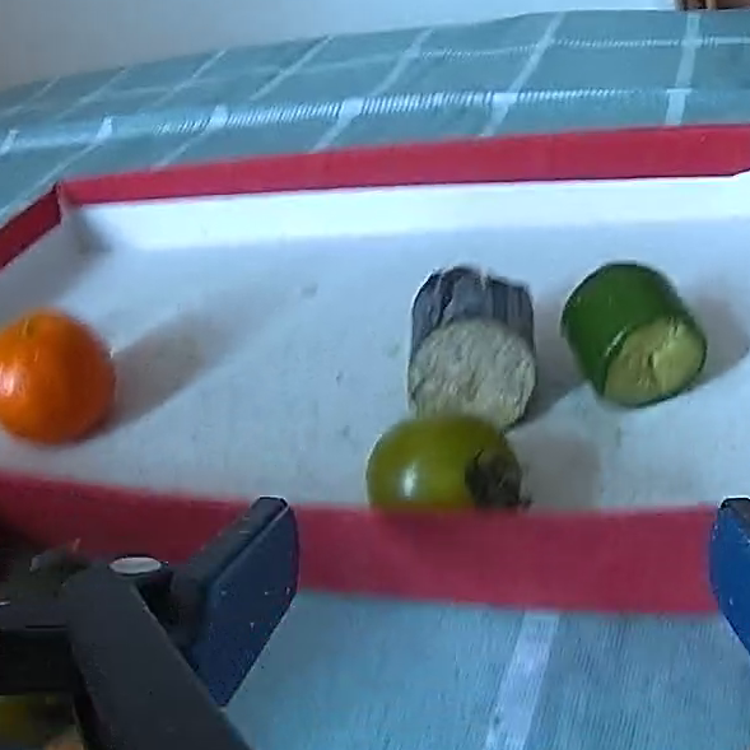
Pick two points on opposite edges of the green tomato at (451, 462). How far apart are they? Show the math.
True size ≈ 3.3 cm
Opposite edges: (368, 462), (518, 462)
Apparent size = 518 − 368 = 150 px
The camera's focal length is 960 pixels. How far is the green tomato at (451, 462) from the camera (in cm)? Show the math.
Distance = focal length × true size ÷ apparent size = 960 × 3.3 ÷ 150 = 21.1 cm
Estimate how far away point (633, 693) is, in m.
0.174
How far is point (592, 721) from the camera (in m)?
0.170
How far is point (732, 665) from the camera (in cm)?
17.6
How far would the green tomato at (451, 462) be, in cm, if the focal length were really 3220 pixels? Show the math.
Distance = focal length × true size ÷ apparent size = 3220 × 3.3 ÷ 150 = 70.8 cm
